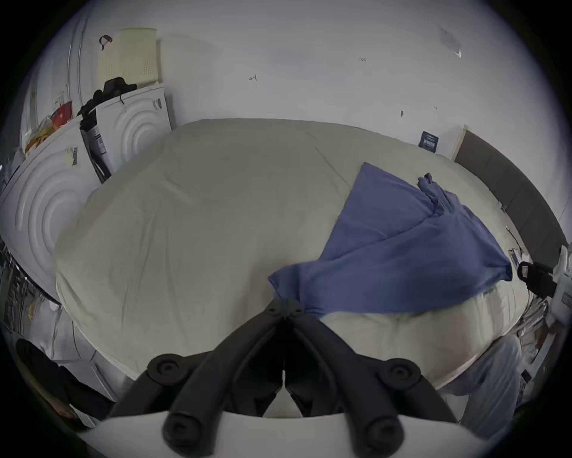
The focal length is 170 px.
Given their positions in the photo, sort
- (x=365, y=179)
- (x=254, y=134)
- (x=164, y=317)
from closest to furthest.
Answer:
(x=164, y=317), (x=365, y=179), (x=254, y=134)

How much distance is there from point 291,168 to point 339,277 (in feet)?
0.931

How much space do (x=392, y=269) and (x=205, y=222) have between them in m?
0.309

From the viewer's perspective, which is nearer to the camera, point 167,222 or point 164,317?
point 164,317

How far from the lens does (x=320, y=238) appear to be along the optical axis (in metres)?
0.257

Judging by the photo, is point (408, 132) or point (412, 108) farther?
point (408, 132)

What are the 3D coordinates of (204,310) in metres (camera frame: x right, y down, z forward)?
(-0.104, 0.102, 0.182)

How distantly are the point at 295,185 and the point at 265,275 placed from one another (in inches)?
8.07

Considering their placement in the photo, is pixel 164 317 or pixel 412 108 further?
pixel 412 108

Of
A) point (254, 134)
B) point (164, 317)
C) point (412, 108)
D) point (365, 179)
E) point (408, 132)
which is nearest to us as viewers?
point (164, 317)

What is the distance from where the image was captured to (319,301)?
18.8 centimetres

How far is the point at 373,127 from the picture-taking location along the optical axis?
891 millimetres

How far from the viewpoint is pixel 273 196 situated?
0.319 m

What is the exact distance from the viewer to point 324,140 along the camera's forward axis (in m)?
0.573

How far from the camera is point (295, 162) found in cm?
41.6

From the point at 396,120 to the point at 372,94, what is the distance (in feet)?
0.801

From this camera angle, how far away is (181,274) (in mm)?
210

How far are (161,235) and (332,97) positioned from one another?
3.624ft

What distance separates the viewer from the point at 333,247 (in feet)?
0.812

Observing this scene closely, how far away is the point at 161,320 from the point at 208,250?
12.8 cm

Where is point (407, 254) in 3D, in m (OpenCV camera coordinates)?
(0.196, 0.040, 0.228)

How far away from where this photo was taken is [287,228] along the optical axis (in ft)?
0.883

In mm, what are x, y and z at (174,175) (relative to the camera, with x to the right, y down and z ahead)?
(-301, -146, 374)
